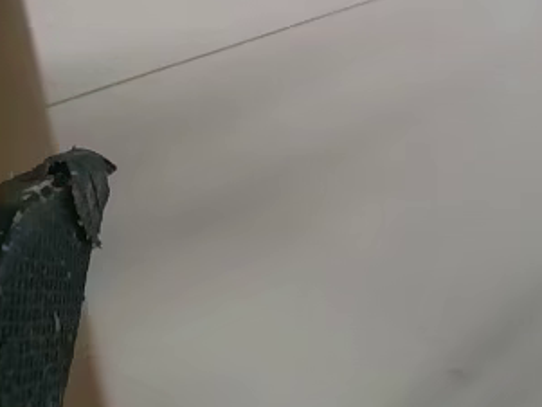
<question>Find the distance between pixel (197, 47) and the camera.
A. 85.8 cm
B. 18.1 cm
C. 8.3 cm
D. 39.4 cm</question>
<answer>D. 39.4 cm</answer>
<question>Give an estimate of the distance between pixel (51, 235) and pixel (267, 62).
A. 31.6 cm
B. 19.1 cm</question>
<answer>A. 31.6 cm</answer>
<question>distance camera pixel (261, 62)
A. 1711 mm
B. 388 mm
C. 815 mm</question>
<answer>B. 388 mm</answer>
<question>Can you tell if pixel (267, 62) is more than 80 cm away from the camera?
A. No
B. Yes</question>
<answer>A. No</answer>
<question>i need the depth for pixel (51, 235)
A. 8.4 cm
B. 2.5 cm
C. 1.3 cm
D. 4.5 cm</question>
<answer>A. 8.4 cm</answer>
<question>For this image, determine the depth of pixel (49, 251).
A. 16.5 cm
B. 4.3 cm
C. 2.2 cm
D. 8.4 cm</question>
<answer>D. 8.4 cm</answer>
